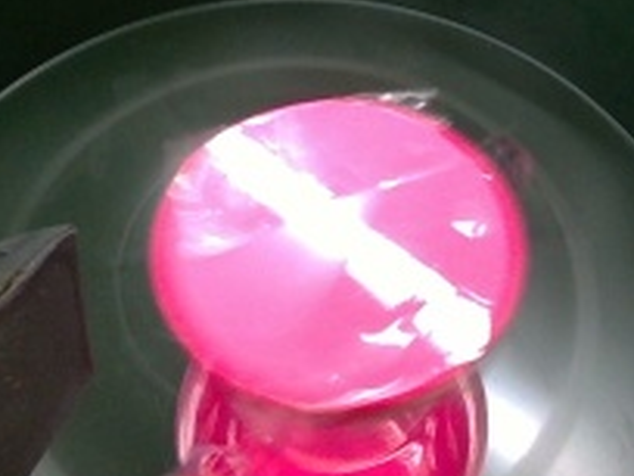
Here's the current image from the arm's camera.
Operator: Less than 110 mm from the camera: is that where the spot at pixel (343, 393) is?
Robot: Yes.
Operator: Which is more close to camera, the spot at pixel (13, 418) or the spot at pixel (35, 213)?
Robot: It looks like the spot at pixel (13, 418) is nearer.
Operator: Distance of the pink bottle seen at (337, 340) from the lens?
Robot: It's 75 mm away.
Operator: What's the z-distance of the spot at pixel (35, 356) from the camera?
Robot: Around 79 mm.
